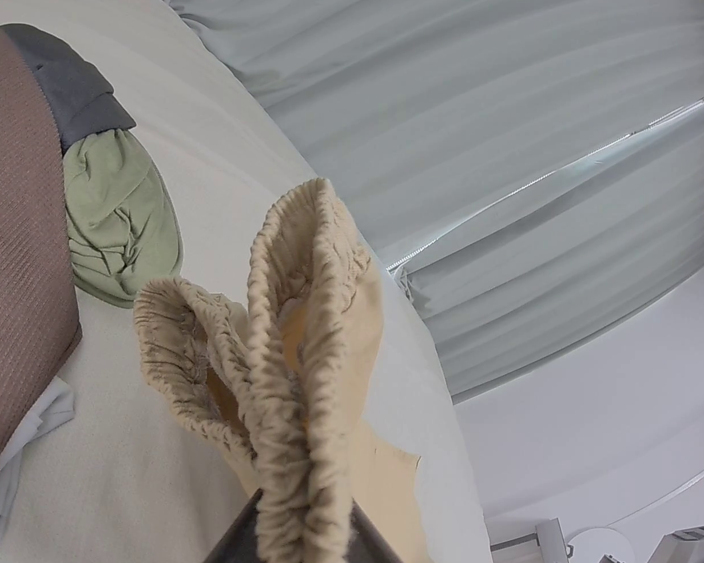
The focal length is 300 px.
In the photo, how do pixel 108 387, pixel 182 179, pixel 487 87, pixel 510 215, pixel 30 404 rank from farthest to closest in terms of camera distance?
pixel 510 215 → pixel 487 87 → pixel 182 179 → pixel 108 387 → pixel 30 404

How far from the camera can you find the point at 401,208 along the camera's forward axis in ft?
4.124

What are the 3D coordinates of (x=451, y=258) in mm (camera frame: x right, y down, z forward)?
(482, -117, 1446)

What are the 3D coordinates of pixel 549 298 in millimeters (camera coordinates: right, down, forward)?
(1159, 59, 1614)

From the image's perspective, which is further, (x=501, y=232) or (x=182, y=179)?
(x=501, y=232)

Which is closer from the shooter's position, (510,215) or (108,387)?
(108,387)

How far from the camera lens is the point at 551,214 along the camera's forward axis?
128.5cm

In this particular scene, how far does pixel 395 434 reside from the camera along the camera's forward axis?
44.6cm

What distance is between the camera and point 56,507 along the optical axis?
0.206 ft

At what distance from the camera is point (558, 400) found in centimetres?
175.4

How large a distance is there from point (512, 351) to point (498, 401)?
1.319 ft

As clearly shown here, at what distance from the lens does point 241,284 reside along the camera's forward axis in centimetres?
28.5

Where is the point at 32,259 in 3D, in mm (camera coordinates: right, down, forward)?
(-148, -18, 92)

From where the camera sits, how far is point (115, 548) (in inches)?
2.90

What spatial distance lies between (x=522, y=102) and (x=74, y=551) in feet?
4.821

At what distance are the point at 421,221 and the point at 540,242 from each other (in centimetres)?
61.4

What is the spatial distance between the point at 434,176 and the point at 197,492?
1.253 m

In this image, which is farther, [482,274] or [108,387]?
[482,274]

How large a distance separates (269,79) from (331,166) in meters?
0.381

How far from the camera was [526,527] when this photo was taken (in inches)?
63.93

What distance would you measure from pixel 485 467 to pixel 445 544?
168.9 cm

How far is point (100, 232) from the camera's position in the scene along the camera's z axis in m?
0.138

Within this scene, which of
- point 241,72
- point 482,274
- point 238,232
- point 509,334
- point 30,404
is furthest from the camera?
point 509,334
